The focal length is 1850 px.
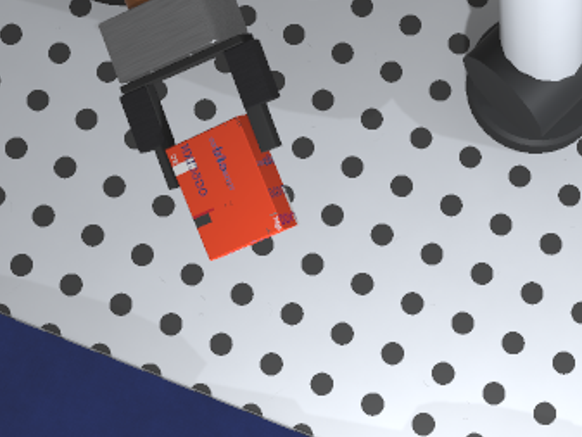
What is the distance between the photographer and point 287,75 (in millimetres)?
1577

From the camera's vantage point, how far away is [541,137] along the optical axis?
1522 millimetres

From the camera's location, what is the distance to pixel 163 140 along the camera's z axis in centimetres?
134.4

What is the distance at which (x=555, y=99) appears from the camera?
143.9 centimetres

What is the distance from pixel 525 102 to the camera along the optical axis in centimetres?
142.8

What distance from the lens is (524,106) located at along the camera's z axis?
4.708 ft

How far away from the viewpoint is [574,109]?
1525mm

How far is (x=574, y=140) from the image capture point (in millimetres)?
1544
